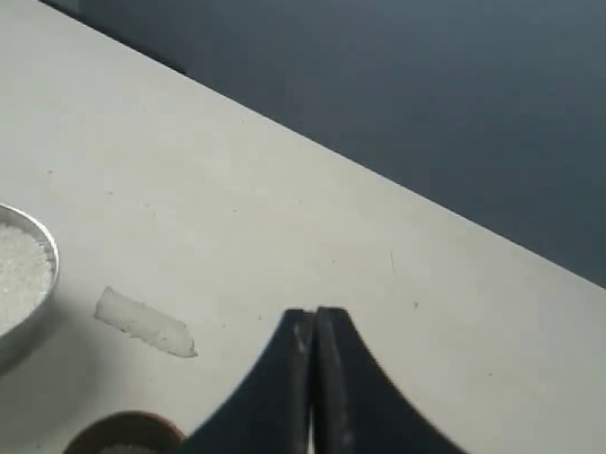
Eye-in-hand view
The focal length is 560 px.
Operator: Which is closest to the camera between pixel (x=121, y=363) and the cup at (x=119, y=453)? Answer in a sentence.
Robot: From the camera's viewpoint, the closer of pixel (x=121, y=363) and the cup at (x=119, y=453) is the cup at (x=119, y=453).
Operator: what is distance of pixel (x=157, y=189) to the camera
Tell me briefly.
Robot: The camera sees pixel (x=157, y=189) at a depth of 56.0 cm.
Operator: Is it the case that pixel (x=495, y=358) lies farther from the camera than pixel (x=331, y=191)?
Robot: No
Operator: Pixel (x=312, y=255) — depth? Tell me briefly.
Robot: Pixel (x=312, y=255) is at a depth of 54.5 cm.
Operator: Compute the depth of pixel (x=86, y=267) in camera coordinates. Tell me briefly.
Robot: The range from the camera to pixel (x=86, y=267) is 46.6 cm.
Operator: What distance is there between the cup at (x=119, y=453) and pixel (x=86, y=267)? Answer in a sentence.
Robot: The 3D distance between the cup at (x=119, y=453) and pixel (x=86, y=267) comes to 18.9 cm.
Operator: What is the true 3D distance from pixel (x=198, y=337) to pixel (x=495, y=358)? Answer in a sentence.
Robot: The actual distance between pixel (x=198, y=337) and pixel (x=495, y=358) is close to 26.6 cm.
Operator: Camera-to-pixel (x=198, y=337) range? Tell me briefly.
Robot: The z-distance from the camera to pixel (x=198, y=337) is 44.3 cm.
